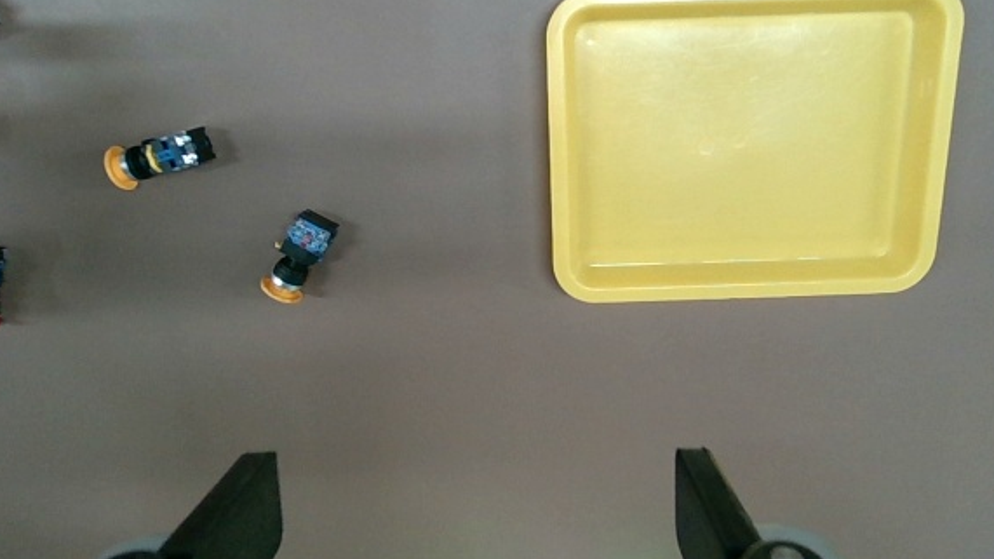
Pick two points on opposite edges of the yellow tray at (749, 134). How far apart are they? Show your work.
True size ≈ 33.9 cm
Edge pixels: (551, 147), (949, 133)
Size in the image = √((949 − 551)² + (147 − 133)²) = 398 px
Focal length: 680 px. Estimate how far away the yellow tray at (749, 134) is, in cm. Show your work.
Distance = focal length × true size / size in the image = 680 × 33.9 / 398 = 57.9 cm
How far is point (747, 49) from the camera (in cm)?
57.1
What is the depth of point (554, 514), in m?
0.689
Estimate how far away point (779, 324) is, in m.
0.632
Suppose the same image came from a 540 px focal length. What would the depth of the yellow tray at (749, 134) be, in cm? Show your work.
Distance = focal length × true size / size in the image = 540 × 33.9 / 398 = 46.0 cm
